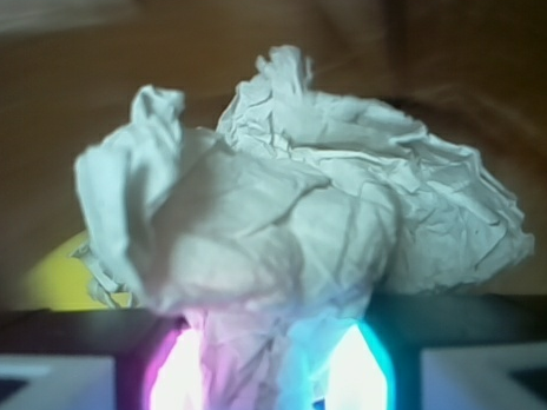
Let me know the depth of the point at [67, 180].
Around 13.0 cm
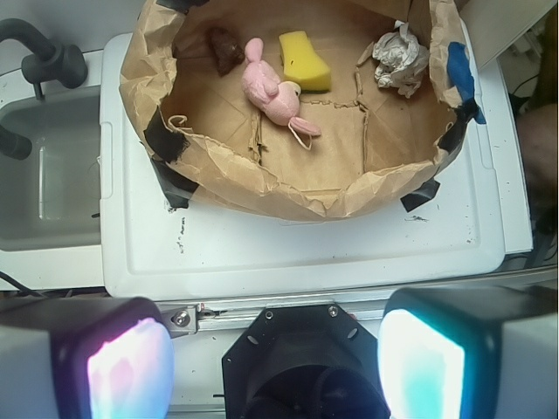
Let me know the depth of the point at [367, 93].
Around 28.8 cm
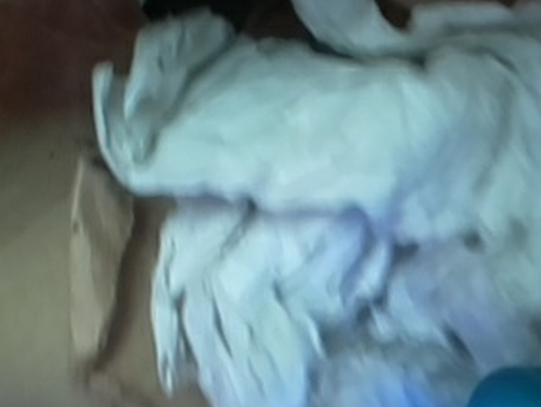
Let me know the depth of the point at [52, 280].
Around 9.7 cm
